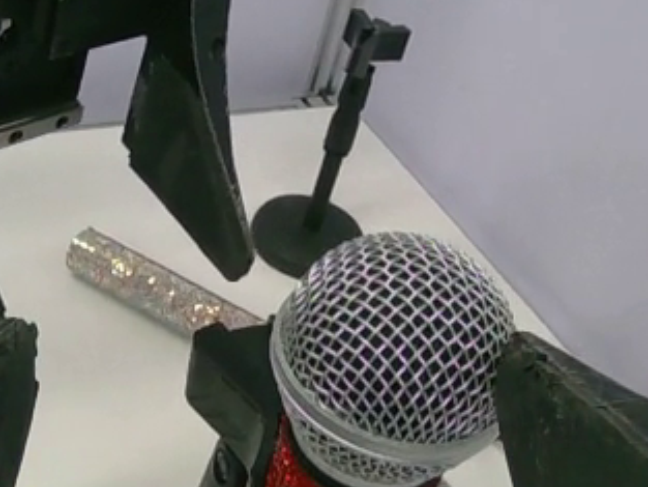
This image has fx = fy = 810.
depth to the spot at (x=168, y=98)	0.287 meters
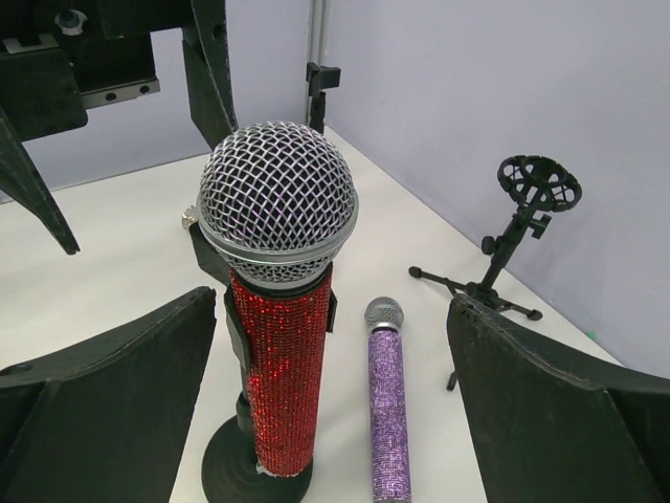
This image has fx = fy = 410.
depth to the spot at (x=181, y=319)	0.118 meters
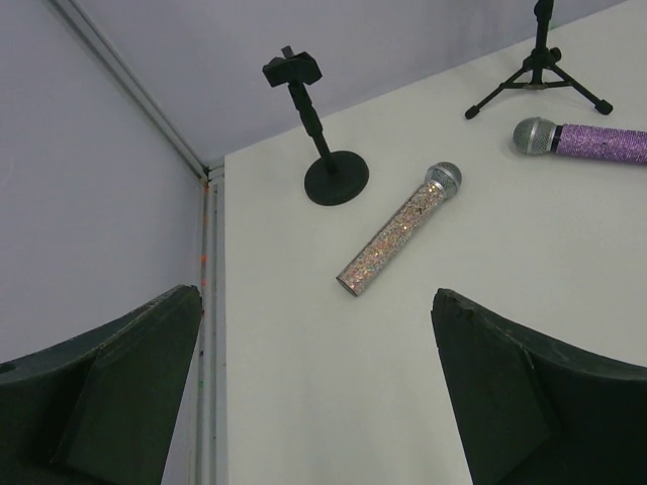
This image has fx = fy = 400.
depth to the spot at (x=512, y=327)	0.099 meters
